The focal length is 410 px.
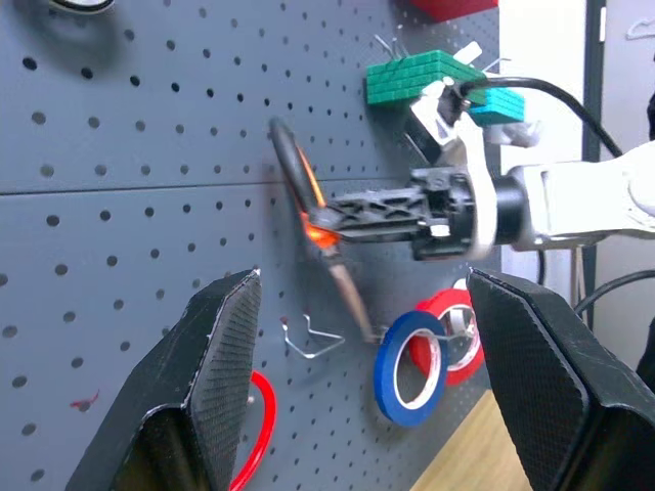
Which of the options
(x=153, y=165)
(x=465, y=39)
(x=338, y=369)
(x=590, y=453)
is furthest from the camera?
(x=465, y=39)

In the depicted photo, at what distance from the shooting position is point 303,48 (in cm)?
31.8

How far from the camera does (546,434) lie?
68 millimetres

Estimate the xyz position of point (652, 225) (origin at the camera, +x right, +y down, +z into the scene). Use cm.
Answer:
(20.3, -1.4, 24.8)

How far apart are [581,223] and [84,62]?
300 mm

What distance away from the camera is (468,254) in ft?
0.891

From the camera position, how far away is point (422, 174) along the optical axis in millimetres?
269

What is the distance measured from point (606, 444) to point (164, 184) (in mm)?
234

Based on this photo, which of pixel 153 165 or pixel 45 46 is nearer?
pixel 45 46

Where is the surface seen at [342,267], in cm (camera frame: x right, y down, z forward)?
(1.1, 1.5, 29.2)

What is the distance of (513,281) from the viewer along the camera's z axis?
8.8 cm

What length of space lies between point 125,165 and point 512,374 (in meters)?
0.215

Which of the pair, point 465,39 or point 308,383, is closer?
point 308,383

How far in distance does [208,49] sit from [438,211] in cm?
17.8

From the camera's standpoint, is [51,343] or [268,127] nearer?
[51,343]

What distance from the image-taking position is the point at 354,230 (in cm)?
26.6

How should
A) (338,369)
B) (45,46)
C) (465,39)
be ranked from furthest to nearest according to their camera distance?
(465,39), (338,369), (45,46)

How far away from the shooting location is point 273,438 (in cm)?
30.7

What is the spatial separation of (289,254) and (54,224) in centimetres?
15.5

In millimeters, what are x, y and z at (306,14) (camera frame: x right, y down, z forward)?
(-16, -185, 318)

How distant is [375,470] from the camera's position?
1.366ft

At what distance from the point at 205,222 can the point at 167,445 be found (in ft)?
0.681

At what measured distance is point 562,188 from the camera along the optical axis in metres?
0.259
